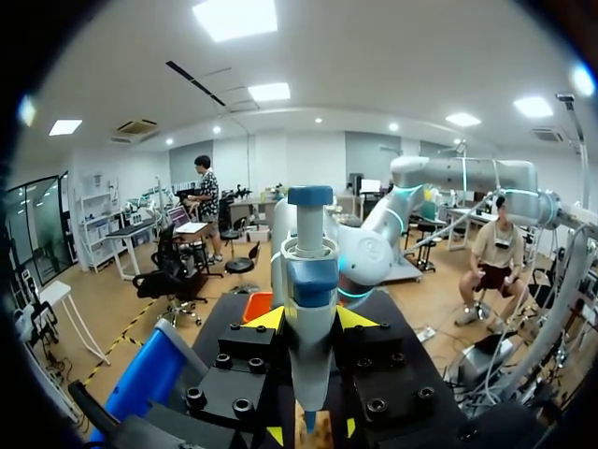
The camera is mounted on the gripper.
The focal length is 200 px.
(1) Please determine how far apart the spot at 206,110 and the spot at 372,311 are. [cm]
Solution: 391.2 cm
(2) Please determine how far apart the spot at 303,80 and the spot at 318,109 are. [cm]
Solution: 105.5 cm
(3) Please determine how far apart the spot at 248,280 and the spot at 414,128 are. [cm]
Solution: 478.8 cm
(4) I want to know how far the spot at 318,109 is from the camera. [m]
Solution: 3.209 m
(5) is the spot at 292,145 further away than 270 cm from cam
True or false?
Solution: true
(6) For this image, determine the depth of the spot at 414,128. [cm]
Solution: 380.8 cm
